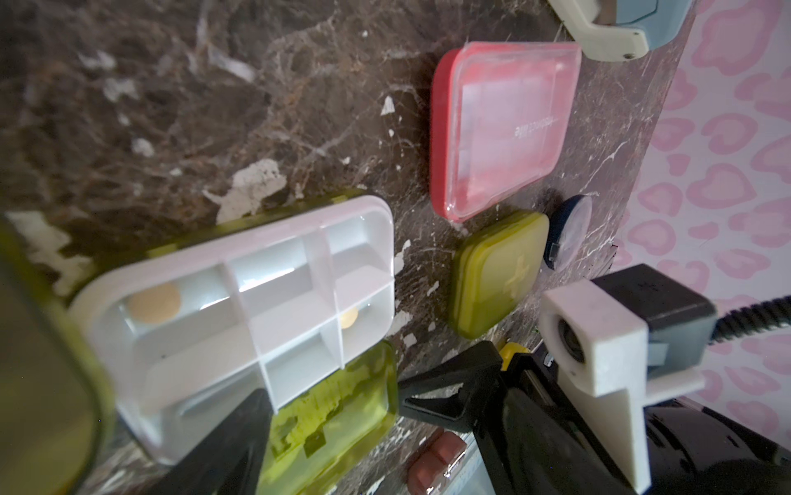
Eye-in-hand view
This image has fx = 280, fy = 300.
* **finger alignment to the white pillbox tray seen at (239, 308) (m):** left by 0.05 and up by 0.03
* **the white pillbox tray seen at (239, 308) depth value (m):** 0.09
